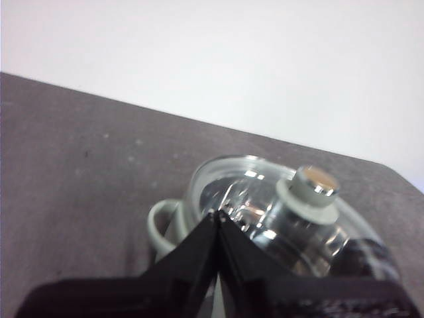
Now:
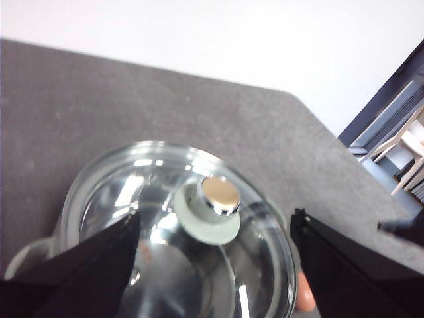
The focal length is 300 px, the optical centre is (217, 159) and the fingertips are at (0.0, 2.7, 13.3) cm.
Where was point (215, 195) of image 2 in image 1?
[315, 178]
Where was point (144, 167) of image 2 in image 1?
[248, 178]
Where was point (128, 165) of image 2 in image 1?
[234, 173]
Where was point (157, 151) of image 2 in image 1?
[259, 167]
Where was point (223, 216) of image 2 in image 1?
[323, 196]
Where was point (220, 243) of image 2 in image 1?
[320, 222]
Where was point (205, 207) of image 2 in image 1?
[306, 187]
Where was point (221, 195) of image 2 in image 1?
[321, 180]
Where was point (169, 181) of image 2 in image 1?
[267, 196]
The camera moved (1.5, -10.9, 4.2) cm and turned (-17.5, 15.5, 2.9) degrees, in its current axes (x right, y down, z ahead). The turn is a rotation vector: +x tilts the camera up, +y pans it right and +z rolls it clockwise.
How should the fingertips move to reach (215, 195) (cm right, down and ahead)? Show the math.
Same point in image 1: (315, 178)
Lens distortion: small
Corrected for the turn = (315, 178) rotated by (17.5, -15.5, -2.9) degrees = (230, 83)
Parallax in y = 83 - 195 = -112 px
Pixels from centre = 83 - 159 = -76 px
Depth = (focal length · move down - pixels from centre · move ahead) / parallax = (300 · (-10.9) - (-76) · 4.2) / (-112) = (-3270 - (-319.2)) / (-112) = -2950.8 / (-112) = 26.3 cm
Right of the camera = (x - centre x) · depth / focal length = (215 - 217) · 26.3 / 300 = -0.2 cm
Down from the camera = (y - centre y) · depth / focal length = (195 - 159) · 26.3 / 300 = 3.2 cm
Offset = (right, down, depth) - fingertips = (-0.2, 3.2, 26.3) - (0.0, 2.7, 13.3) = (-0.2, 0.5, 13.0) cm
Between the fingers? no
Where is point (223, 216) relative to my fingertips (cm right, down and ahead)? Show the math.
Same point in image 1: (323, 196)
Lens distortion: small
Corrected for the turn = (323, 196) rotated by (17.5, -15.5, -2.9) degrees = (237, 100)
Parallax in y = 100 - 216 = -116 px
Pixels from centre = 100 - 159 = -59 px
Depth = (focal length · move down - pixels from centre · move ahead) / parallax = (300 · (-10.9) - (-59) · 4.2) / (-116) = (-3270 - (-247.8)) / (-116) = -3022.2 / (-116) = 26.1 cm
Right of the camera = (x - centre x) · depth / focal length = (223 - 217) · 26.1 / 300 = 0.5 cm
Down from the camera = (y - centre y) · depth / focal length = (216 - 159) · 26.1 / 300 = 5.0 cm
Offset = (right, down, depth) - fingertips = (0.5, 5.0, 26.1) - (0.0, 2.7, 13.3) = (0.5, 2.3, 12.8) cm
Between the fingers? no
